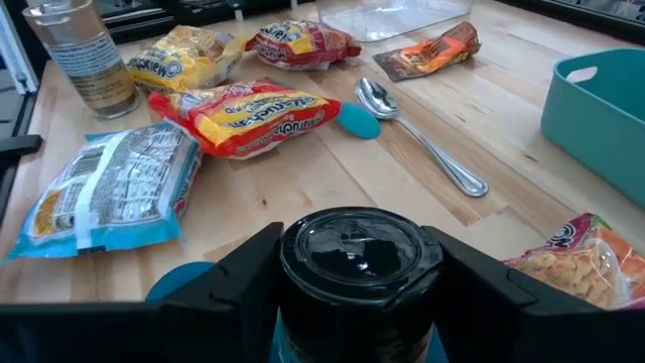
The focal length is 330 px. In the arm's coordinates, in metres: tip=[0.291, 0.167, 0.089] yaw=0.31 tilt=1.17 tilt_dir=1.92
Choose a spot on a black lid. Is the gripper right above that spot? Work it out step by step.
Black lid: at (359, 256)
Going straight down, the gripper lands at: (354, 238)
Offset right in the picture ≈ 0.001 m
Offset up in the picture ≈ -0.018 m
Picture right, in the arm's axes = (cos(yaw), sin(yaw)) = (cos(0.31), sin(0.31)) = (0.952, 0.305)
Picture up, in the arm's axes = (-sin(yaw), cos(yaw)) = (-0.305, 0.952)
Move = offset right × picture right + offset up × picture up = 0.001 × (0.952, 0.305) + (-0.018) × (-0.305, 0.952) = (0.006, -0.017) m
Goal = tip + move = (0.291, 0.167) + (0.006, -0.017) = (0.297, 0.150) m
Length of the move = √(0.006² + (-0.017)²) = 0.018 m
Lined up (within 0.02 m)? 0.018 < 0.02, so yes
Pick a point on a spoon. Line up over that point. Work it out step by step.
Spoon: at (375, 99)
Going straight down, the gripper lands at: (354, 238)
Offset right in the picture ≈ 0.035 m
Offset up in the picture ≈ 0.239 m
Picture right, in the arm's axes = (cos(yaw), sin(yaw)) = (cos(0.31), sin(0.31)) = (0.952, 0.305)
Picture up, in the arm's axes = (-sin(yaw), cos(yaw)) = (-0.305, 0.952)
Move = offset right × picture right + offset up × picture up = 0.035 × (0.952, 0.305) + 0.239 × (-0.305, 0.952) = (-0.040, 0.238) m
Goal = tip + move = (0.291, 0.167) + (-0.040, 0.238) = (0.251, 0.405) m
Length of the move = √((-0.040)² + 0.238²) = 0.241 m
Lined up already (within 0.02 m)? 0.241 ≥ 0.02, so no
